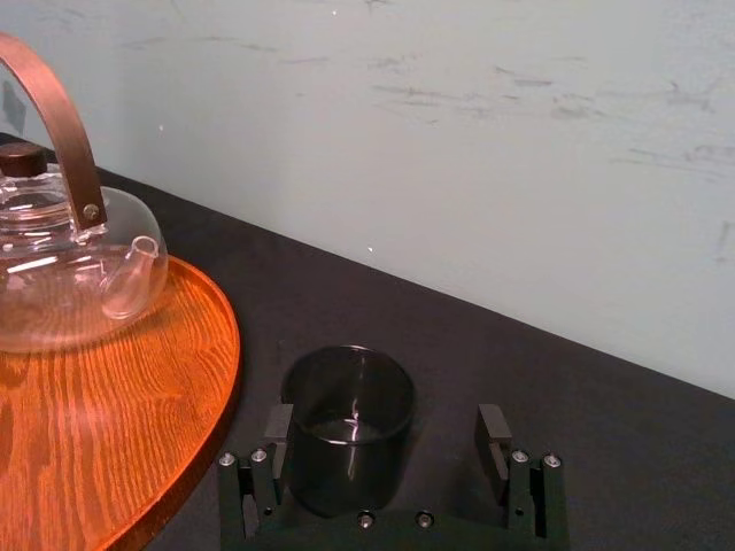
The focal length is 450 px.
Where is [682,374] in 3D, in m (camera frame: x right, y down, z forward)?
(0.248, 0.073, 0.355)

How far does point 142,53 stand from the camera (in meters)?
0.510

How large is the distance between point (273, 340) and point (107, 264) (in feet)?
0.411

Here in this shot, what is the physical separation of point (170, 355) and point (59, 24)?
51.4 centimetres

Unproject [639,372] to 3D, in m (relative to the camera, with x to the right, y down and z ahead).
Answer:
(0.210, 0.070, 0.349)

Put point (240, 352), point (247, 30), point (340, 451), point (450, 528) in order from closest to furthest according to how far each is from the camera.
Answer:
1. point (450, 528)
2. point (340, 451)
3. point (240, 352)
4. point (247, 30)

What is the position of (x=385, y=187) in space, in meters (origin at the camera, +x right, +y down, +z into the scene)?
(0.014, -0.089, 0.424)

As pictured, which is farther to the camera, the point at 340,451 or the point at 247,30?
the point at 247,30

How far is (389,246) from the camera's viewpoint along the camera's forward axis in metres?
0.448

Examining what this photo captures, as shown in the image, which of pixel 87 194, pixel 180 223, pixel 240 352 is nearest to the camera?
pixel 87 194

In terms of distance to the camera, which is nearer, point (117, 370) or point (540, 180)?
point (117, 370)

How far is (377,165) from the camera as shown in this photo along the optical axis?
0.418 meters

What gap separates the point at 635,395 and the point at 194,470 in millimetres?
300

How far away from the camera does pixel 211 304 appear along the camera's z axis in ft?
1.226

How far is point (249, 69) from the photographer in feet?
1.462

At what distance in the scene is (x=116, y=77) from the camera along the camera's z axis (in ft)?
1.803

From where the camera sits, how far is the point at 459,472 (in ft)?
0.855

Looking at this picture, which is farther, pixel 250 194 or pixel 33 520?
pixel 250 194

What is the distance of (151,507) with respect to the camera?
0.210 meters

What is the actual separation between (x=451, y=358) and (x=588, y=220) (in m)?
0.149

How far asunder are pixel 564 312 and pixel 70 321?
14.65 inches

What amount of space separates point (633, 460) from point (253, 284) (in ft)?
1.054

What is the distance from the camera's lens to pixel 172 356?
0.317 m
